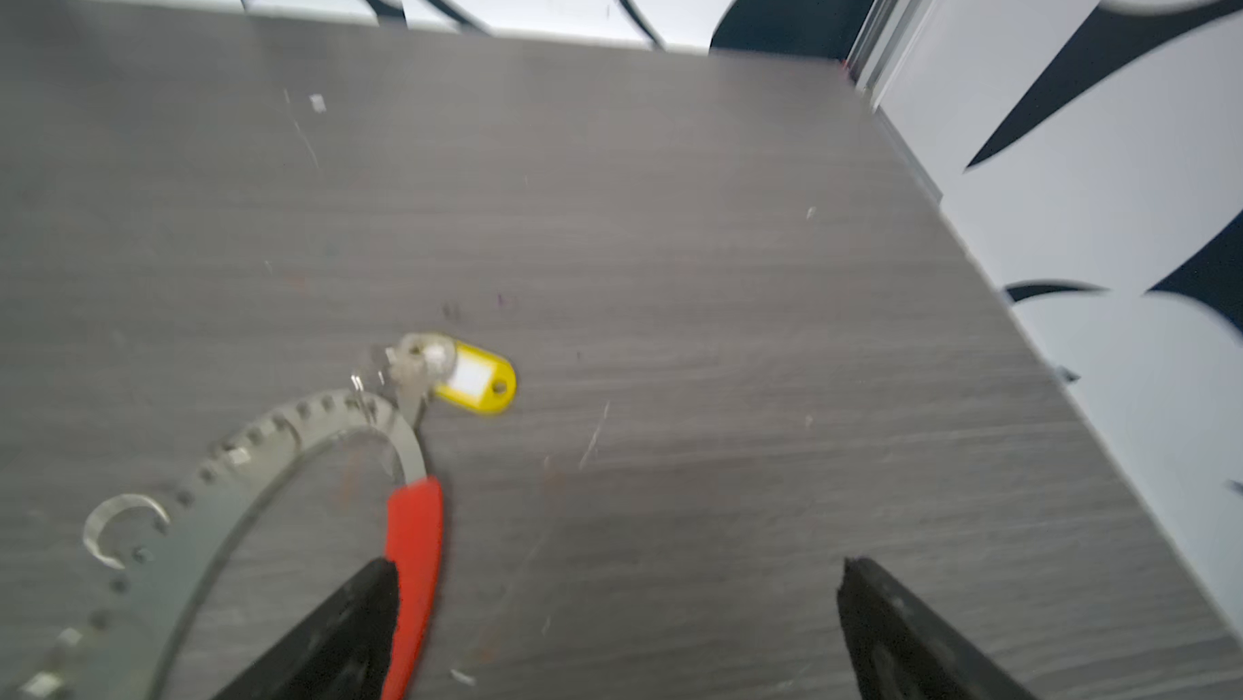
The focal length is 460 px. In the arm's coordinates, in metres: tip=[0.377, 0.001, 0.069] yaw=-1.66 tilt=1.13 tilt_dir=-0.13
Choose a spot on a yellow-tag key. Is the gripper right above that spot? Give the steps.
Yellow-tag key: at (474, 378)
Going straight down, the gripper lands at: (599, 625)
Offset right in the image: about -0.054 m
Offset up in the image: about 0.080 m
Image right, in the arm's axes = (cos(yaw), sin(yaw)) = (cos(-1.66), sin(-1.66)) = (-0.089, -0.996)
Image up, in the arm's axes = (-sin(yaw), cos(yaw)) = (0.996, -0.089)
Move = offset right * image right + offset up * image up = -0.054 * (-0.089, -0.996) + 0.080 * (0.996, -0.089) = (0.084, 0.047) m
Goal = tip + move = (0.377, 0.001) + (0.084, 0.047) = (0.461, 0.048) m
Distance to move = sqrt(0.084^2 + 0.047^2) = 0.096 m
Lined up (within 0.02 m)? 0.096 >= 0.02, so no
